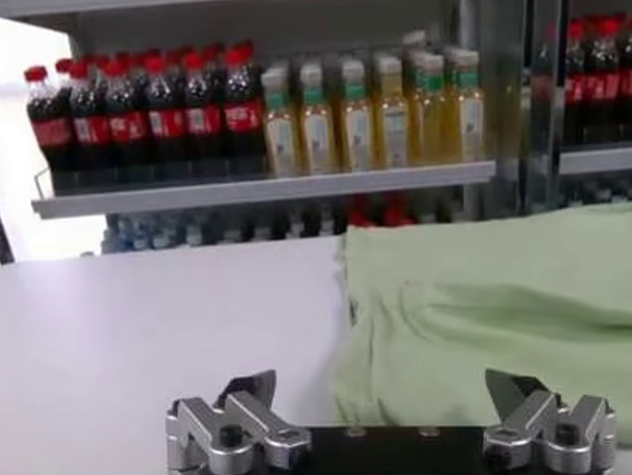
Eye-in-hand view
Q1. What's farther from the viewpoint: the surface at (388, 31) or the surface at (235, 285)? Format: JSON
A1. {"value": "surface at (388, 31)"}

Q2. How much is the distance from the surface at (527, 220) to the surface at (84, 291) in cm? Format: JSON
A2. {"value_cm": 37.2}

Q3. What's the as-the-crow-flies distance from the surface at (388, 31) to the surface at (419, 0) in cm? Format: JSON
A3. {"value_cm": 9.8}

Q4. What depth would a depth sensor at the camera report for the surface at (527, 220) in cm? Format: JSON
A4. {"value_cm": 43.5}

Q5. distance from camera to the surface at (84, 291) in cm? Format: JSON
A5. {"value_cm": 41.2}

